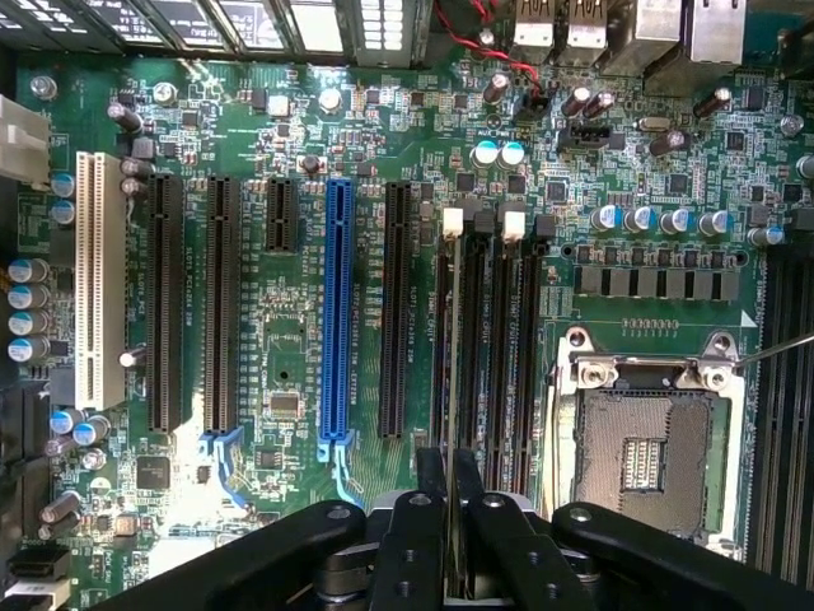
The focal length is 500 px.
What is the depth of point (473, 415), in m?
0.184
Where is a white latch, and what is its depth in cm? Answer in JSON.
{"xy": [453, 225], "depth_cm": 16.5}
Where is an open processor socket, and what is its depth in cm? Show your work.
Pixel: (644, 446)
Opposite edges: (545, 438), (742, 445)
Size in the image = sqrt((742 - 545)^2 + (445 - 438)^2) = 197 px
Real size: about 7.8 cm
Distance = focal length * real size / size in the image = 500 * 7.8 / 197 = 19.8 cm
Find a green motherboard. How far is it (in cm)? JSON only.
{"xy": [281, 382], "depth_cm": 18.4}
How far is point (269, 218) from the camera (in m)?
0.173
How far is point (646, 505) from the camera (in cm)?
18.8
